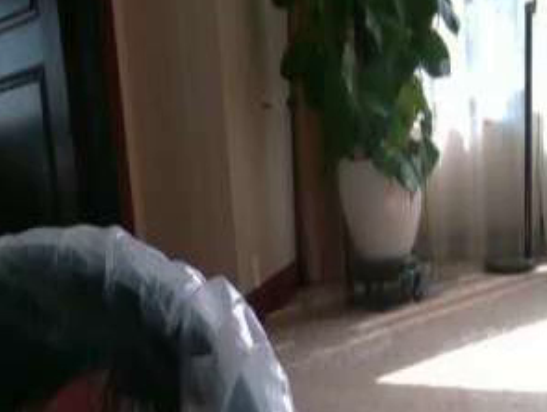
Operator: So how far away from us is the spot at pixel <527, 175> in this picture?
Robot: Approx. 2.57 m
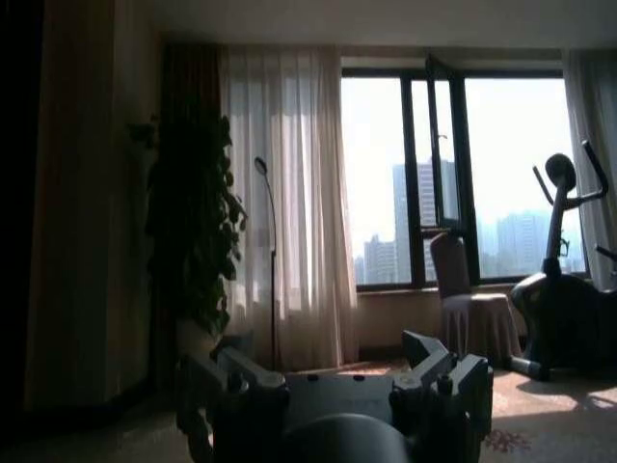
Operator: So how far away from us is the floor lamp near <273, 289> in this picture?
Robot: Approx. 2.79 m
